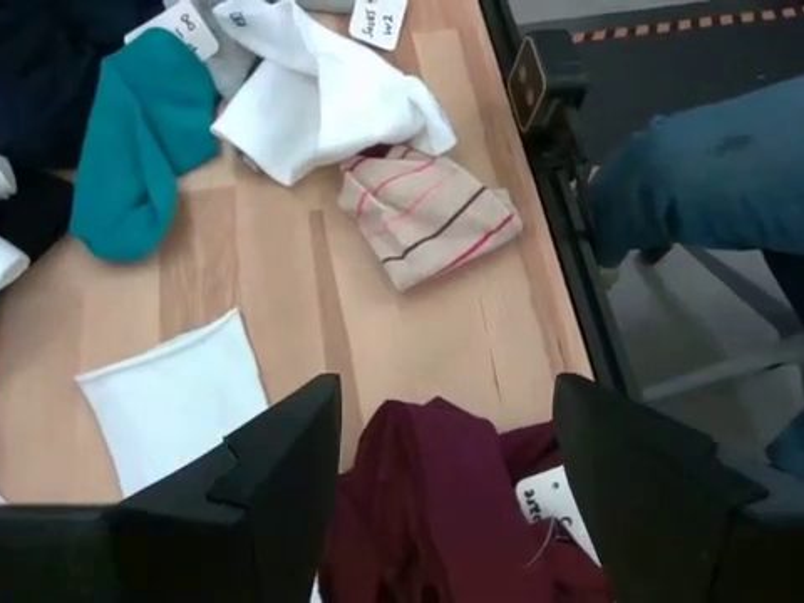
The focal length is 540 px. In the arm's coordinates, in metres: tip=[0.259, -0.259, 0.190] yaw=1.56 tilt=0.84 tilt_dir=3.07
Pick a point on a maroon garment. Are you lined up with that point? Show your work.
Maroon garment: pixel (434, 543)
Where the gripper would land if it went straight down: (396, 506)
Error right in the picture ≈ 0.015 m
Error up in the picture ≈ -0.017 m
Picture right, in the arm's axes = (cos(yaw), sin(yaw)) = (cos(1.56), sin(1.56)) = (0.011, 1.000)
Picture up, in the arm's axes = (-sin(yaw), cos(yaw)) = (-1.000, 0.011)
Move = error right · picture right + error up · picture up = 0.015 · (0.011, 1.000) + (-0.017) · (-1.000, 0.011) = (0.017, 0.015) m
Target = tip + move = (0.259, -0.259) + (0.017, 0.015) = (0.276, -0.244) m
Length of the move = √(0.017² + 0.015²) = 0.023 m
Lined up (within 0.02 m)? 0.023 ≥ 0.02, so no
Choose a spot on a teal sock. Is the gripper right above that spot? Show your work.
Teal sock: pixel (148, 141)
Where the gripper would land if it went straight down: (396, 506)
Error right in the picture ≈ -0.147 m
Error up in the picture ≈ 0.203 m
Picture right, in the arm's axes = (cos(yaw), sin(yaw)) = (cos(1.56), sin(1.56)) = (0.011, 1.000)
Picture up, in the arm's axes = (-sin(yaw), cos(yaw)) = (-1.000, 0.011)
Move = error right · picture right + error up · picture up = -0.147 · (0.011, 1.000) + 0.203 · (-1.000, 0.011) = (-0.205, -0.145) m
Target = tip + move = (0.259, -0.259) + (-0.205, -0.145) = (0.054, -0.404) m
Length of the move = √((-0.205)² + (-0.145)²) = 0.251 m
Lined up (within 0.02 m)? 0.251 ≥ 0.02, so no
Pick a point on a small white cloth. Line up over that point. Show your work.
Small white cloth: pixel (327, 103)
Where the gripper would land if it went straight down: (396, 506)
Error right in the picture ≈ -0.039 m
Error up in the picture ≈ 0.207 m
Picture right, in the arm's axes = (cos(yaw), sin(yaw)) = (cos(1.56), sin(1.56)) = (0.011, 1.000)
Picture up, in the arm's axes = (-sin(yaw), cos(yaw)) = (-1.000, 0.011)
Move = error right · picture right + error up · picture up = -0.039 · (0.011, 1.000) + 0.207 · (-1.000, 0.011) = (-0.207, -0.037) m
Target = tip + move = (0.259, -0.259) + (-0.207, -0.037) = (0.052, -0.296) m
Length of the move = √((-0.207)² + (-0.037)²) = 0.210 m
Lined up before the move (within 0.02 m)? 0.210 ≥ 0.02, so no
